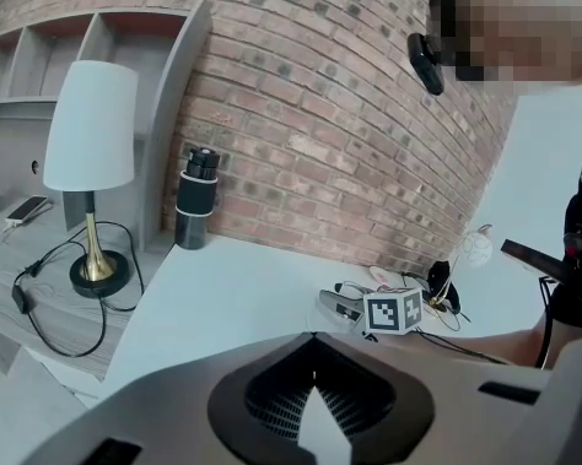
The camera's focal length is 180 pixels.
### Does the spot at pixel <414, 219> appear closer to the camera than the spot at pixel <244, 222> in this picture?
no

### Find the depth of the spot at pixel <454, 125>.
around 53.9 centimeters

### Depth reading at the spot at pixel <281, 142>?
around 50.6 centimeters

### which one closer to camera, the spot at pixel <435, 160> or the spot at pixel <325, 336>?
the spot at pixel <325, 336>

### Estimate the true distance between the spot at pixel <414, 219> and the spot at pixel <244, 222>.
around 68.9 centimeters

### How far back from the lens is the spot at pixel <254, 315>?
around 36.0 centimeters

